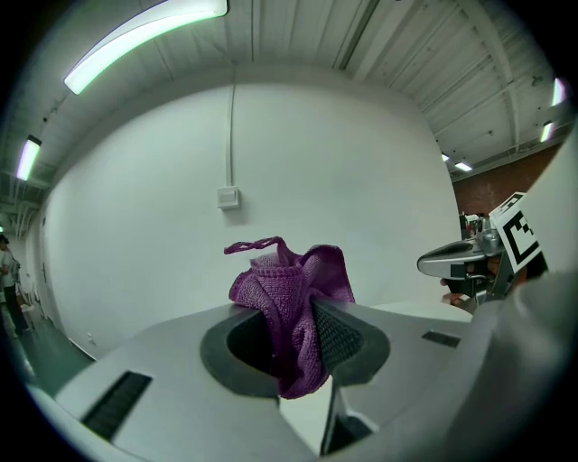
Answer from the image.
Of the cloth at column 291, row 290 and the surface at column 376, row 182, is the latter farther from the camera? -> Yes
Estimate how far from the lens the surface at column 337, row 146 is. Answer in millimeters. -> 647 mm
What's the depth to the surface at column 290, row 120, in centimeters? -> 62.1 cm
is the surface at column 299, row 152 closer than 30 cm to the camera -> No
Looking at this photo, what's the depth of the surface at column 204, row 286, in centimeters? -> 51.2 cm
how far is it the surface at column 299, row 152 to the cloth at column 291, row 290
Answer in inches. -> 26.5 in
